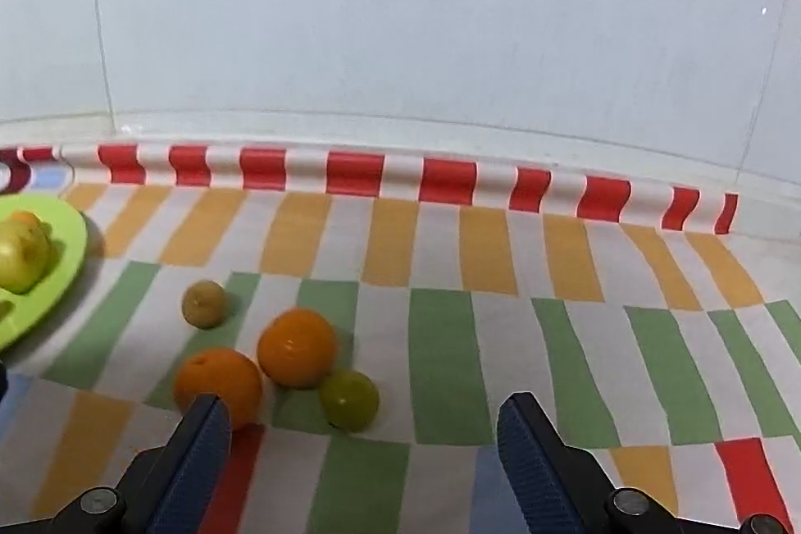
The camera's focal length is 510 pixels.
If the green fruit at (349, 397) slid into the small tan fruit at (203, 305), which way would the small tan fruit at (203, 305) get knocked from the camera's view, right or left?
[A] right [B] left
[B]
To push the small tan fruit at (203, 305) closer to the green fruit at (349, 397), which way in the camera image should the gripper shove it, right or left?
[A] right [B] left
[A]
